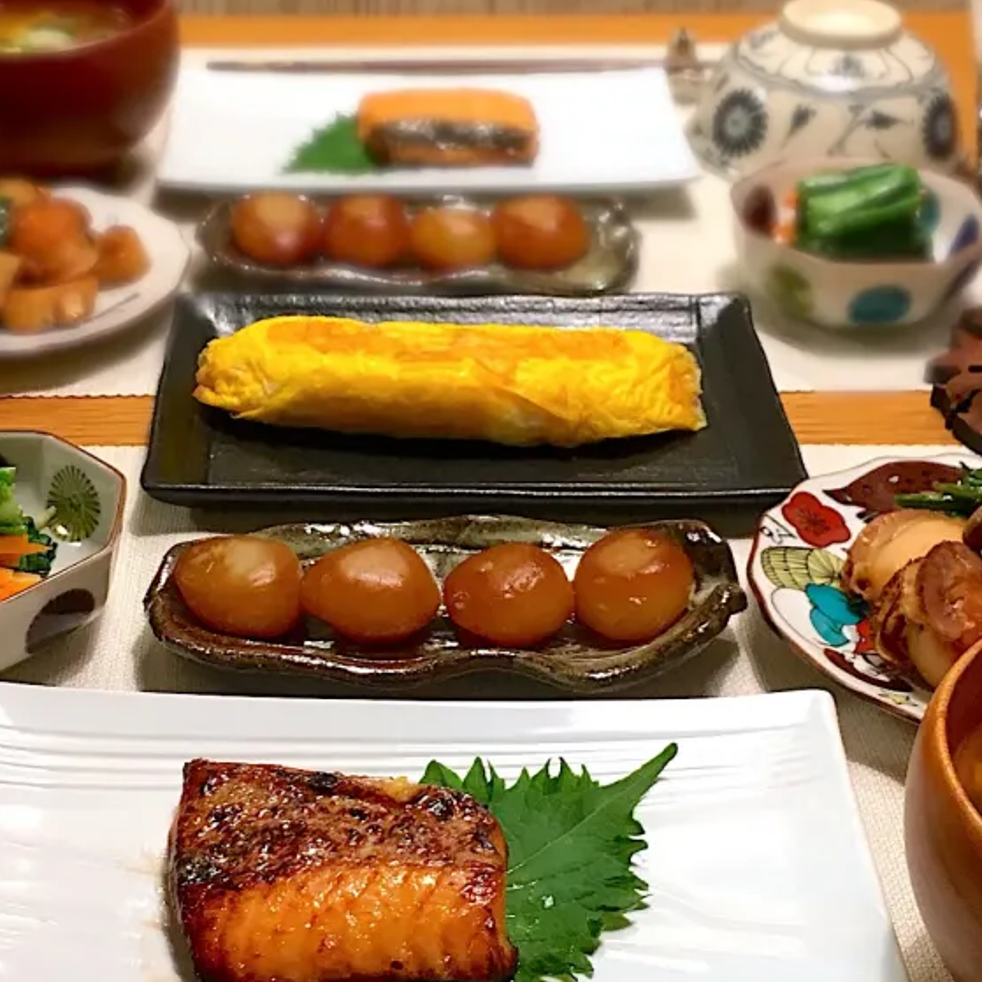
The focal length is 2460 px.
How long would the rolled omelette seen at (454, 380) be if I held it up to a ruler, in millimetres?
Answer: 151 millimetres
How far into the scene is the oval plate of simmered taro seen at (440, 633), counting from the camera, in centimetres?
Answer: 65.9 centimetres
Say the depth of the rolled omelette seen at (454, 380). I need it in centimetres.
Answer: 73.4 centimetres
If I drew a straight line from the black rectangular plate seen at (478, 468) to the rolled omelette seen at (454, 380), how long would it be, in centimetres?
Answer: 2.7 centimetres
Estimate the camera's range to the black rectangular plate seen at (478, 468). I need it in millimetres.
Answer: 732 millimetres
